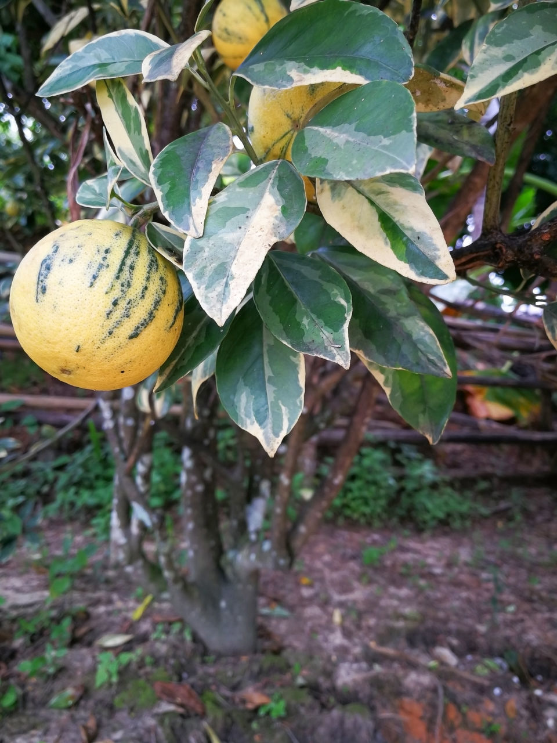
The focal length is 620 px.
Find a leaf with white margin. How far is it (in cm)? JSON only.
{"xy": [243, 234], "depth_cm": 29.2}
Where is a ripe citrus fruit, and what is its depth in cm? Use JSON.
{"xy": [96, 305], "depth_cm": 30.9}
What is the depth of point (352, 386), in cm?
79.1
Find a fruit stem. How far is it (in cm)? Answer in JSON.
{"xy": [227, 107], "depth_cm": 32.9}
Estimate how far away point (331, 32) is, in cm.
30.1
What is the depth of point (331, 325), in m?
0.31
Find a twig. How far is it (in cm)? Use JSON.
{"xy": [498, 164], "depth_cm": 37.4}
